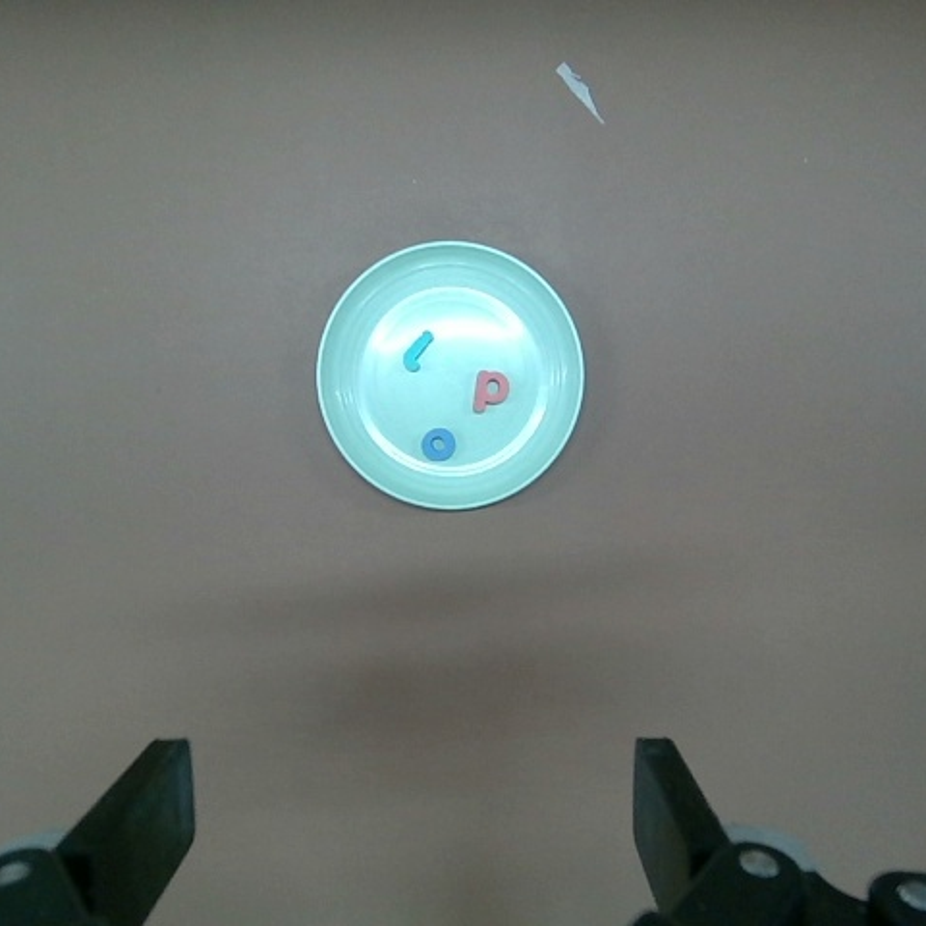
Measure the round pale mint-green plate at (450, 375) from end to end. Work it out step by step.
Real span ≈ 19.8 cm
Opposite edges: (450, 242), (450, 508)
Apparent span = 508 − 242 = 266 px
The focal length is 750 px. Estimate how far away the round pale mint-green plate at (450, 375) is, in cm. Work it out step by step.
Distance = focal length × real span / apparent span = 750 × 19.8 / 266 = 55.8 cm
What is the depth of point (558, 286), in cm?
57.4
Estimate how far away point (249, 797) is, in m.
0.602
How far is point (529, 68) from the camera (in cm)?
55.9
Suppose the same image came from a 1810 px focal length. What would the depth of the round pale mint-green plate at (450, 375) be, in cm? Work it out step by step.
Distance = focal length × real span / apparent span = 1810 × 19.8 / 266 = 134.7 cm
